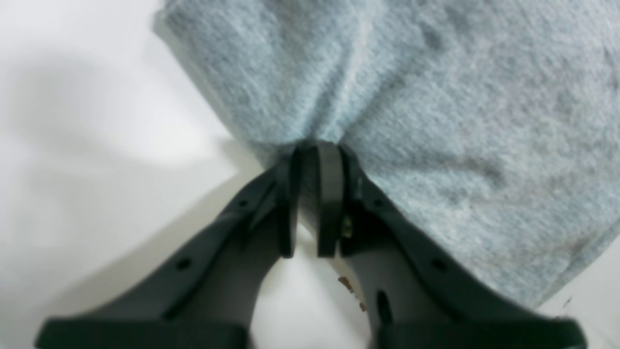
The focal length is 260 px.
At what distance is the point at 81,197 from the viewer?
0.111 m

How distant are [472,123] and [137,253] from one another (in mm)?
164

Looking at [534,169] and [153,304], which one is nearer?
[153,304]

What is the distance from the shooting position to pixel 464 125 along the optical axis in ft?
0.399

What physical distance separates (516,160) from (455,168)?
0.030 meters

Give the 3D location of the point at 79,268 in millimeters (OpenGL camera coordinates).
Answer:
(-105, -41, -115)

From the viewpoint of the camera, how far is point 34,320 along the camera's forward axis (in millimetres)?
117

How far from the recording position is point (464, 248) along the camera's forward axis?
131 mm

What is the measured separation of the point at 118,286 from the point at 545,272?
0.211 metres

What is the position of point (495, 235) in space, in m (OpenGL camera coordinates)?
(0.091, -0.029, -0.132)

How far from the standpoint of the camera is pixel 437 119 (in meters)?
0.119

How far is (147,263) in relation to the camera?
0.388 ft

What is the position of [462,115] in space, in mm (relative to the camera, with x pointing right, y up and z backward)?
(68, 29, -121)

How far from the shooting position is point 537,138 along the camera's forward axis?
4.95 inches

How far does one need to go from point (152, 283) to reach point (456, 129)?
0.418ft

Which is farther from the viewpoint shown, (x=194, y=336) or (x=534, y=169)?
(x=534, y=169)

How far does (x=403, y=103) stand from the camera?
0.117 metres

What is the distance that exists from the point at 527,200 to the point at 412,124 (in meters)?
0.073

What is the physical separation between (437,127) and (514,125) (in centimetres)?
3.9

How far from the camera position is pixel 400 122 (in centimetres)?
11.6
